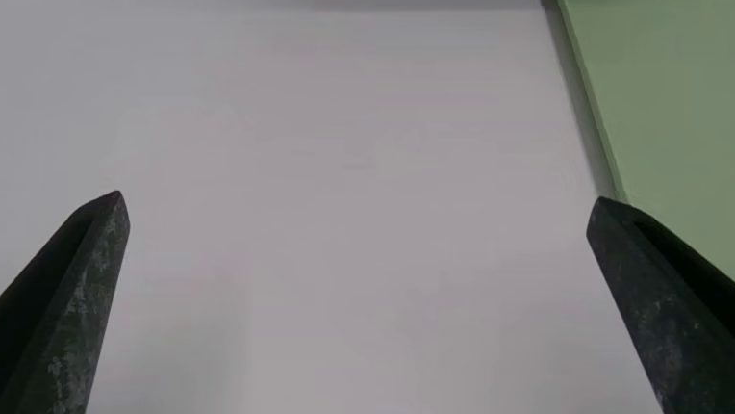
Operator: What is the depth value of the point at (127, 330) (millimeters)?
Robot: 306 mm, roughly.
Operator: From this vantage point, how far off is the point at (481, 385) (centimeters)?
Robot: Roughly 31.1 cm from the viewpoint.
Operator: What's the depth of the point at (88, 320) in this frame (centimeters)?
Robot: The camera is 9.6 cm from the point at (88, 320).
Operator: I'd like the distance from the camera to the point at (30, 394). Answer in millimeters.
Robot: That's 73 mm.
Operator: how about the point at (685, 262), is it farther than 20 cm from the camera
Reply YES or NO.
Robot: NO
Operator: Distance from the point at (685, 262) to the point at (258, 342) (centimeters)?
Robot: They're about 24.1 cm apart.
